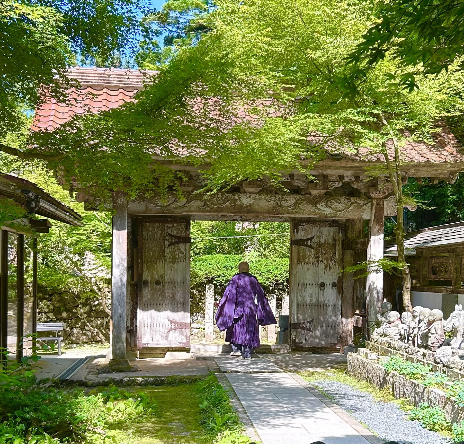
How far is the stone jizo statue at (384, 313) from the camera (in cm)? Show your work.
Edges: (389, 302), (380, 325)
Physical size ≈ 39.5 cm
Size in the image = √((389 − 380)² + (325 − 302)²) = 25 px
Focal length ≈ 520 px
Depth = focal length × physical size / size in the image = 520 × 39.5 / 25 = 821.6 cm
